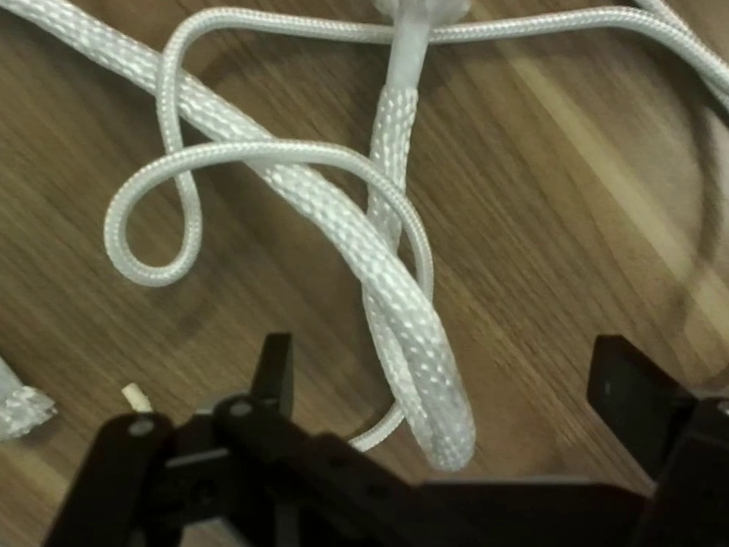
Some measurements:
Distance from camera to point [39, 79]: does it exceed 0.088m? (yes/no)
Yes
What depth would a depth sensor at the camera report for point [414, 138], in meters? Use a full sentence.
The range from the camera to point [414, 138] is 0.209m.
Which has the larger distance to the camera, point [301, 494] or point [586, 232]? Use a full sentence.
Of point [301, 494] and point [586, 232], the camera is farther from point [586, 232].
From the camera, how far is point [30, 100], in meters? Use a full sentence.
Measured from the camera, point [30, 100] is 0.205m away.
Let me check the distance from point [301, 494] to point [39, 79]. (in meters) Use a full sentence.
A straight line from point [301, 494] to point [39, 79] would be 0.193m long.
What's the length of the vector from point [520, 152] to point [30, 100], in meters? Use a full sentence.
The estimated distance from point [30, 100] to point [520, 152] is 0.185m.
